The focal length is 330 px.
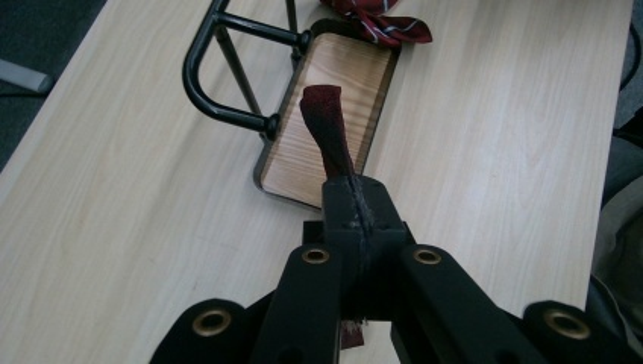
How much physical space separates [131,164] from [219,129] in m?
0.101

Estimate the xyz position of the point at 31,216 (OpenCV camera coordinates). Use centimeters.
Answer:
(-30.6, 3.6, 34.4)

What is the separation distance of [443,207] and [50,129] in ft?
1.430

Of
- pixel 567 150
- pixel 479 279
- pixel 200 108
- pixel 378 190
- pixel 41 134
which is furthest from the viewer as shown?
pixel 41 134

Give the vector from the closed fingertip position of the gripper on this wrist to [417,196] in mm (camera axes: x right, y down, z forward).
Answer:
(86, 7, 213)

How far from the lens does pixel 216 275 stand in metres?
0.318

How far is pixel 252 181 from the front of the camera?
1.113 feet

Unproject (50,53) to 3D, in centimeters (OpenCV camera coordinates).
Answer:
(-109.2, -51.8, 131.7)

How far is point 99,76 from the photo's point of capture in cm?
38.3

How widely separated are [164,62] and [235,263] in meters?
0.248

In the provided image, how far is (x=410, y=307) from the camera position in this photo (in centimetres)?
7.3

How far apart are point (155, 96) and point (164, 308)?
9.02 inches

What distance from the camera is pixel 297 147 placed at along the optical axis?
336 mm

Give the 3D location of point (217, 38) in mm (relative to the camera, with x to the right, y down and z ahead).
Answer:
(-57, -78, 179)

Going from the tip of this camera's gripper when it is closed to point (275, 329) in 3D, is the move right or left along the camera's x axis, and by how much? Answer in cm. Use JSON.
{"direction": "left", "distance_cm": 1.7}

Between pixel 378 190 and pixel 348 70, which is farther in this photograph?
pixel 348 70

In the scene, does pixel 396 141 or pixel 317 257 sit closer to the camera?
pixel 317 257

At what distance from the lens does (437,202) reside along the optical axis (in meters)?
0.324

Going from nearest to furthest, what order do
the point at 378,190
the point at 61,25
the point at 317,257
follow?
the point at 317,257, the point at 378,190, the point at 61,25

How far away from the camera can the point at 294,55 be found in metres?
0.342

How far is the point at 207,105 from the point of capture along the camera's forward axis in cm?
15.2

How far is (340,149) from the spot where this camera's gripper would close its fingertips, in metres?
0.023

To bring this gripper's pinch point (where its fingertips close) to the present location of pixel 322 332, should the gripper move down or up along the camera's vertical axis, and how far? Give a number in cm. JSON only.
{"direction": "down", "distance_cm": 1.7}

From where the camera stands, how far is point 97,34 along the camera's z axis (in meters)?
0.399

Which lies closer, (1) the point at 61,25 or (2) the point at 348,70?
(2) the point at 348,70

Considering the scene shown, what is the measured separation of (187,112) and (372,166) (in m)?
0.211

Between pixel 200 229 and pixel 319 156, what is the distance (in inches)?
5.48
